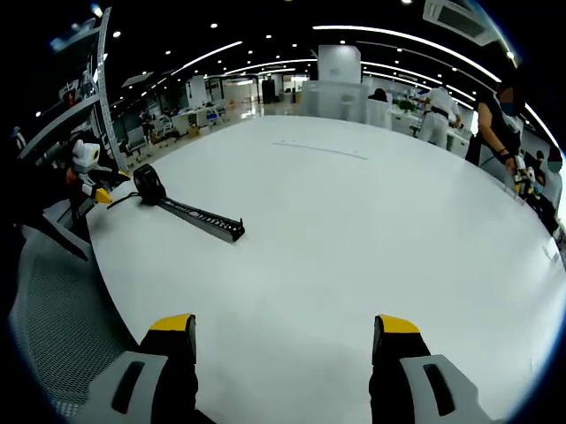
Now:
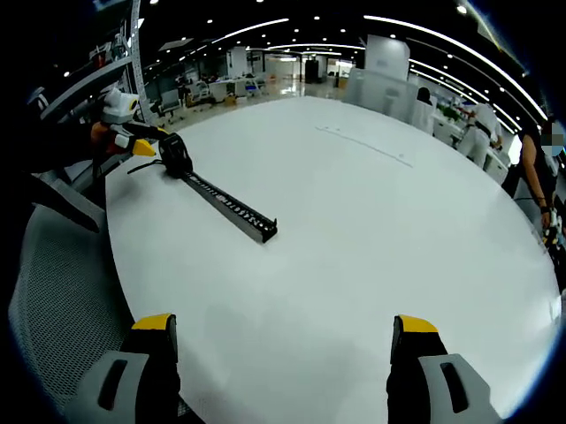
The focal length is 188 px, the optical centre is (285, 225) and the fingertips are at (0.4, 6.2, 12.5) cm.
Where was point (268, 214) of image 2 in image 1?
[235, 217]
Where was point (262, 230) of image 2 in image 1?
[231, 231]
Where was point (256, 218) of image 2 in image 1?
[225, 223]
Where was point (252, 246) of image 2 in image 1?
[224, 246]
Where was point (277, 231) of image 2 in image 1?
[245, 230]
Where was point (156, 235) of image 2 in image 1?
[140, 254]
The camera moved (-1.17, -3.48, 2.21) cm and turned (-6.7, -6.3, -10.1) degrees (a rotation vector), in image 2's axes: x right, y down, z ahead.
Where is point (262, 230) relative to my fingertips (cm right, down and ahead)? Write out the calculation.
In image 1: (231, 231)
Lens distortion: small
Without the rotation = (231, 231) rotated by (6.7, 6.3, 10.1) degrees = (254, 202)
Shift in y = 202 - 230 = -28 px
Pixels from centre = 202 - 225 = -23 px
Depth = (focal length × move down - pixels from centre × move ahead) / shift = (188 × (-3.48) - (-23) × 2.21) / (-28) = (-654.24 - (-50.83)) / (-28) = -603.41 / (-28) = 21.6 cm
Right of the camera = (x - centre x) × depth / focal length = (262 - 285) × 21.6 / 188 = -2.6 cm
Down from the camera = (y - centre y) × depth / focal length = (230 - 225) × 21.6 / 188 = 0.6 cm
From the fingertips = (right, down, depth) - fingertips = (-2.6, 0.6, 21.6) - (0.4, 6.2, 12.5) = (-3.0, -5.6, 9.1) cm
Between the fingers? no
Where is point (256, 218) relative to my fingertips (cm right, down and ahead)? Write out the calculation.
In image 1: (225, 223)
Lens distortion: small
Without the rotation = (225, 223) rotated by (6.7, 6.3, 10.1) degrees = (250, 193)
Shift in y = 193 - 218 = -25 px
Pixels from centre = 193 - 225 = -32 px
Depth = (focal length × move down - pixels from centre × move ahead) / shift = (188 × (-3.48) - (-32) × 2.21) / (-25) = (-654.24 - (-70.72)) / (-25) = -583.52 / (-25) = 23.3 cm
Right of the camera = (x - centre x) × depth / focal length = (256 - 285) × 23.3 / 188 = -3.6 cm
Down from the camera = (y - centre y) × depth / focal length = (218 - 225) × 23.3 / 188 = -0.9 cm
From the fingertips = (right, down, depth) - fingertips = (-3.6, -0.9, 23.3) - (0.4, 6.2, 12.5) = (-4.0, -7.1, 10.8) cm
Between the fingers? no
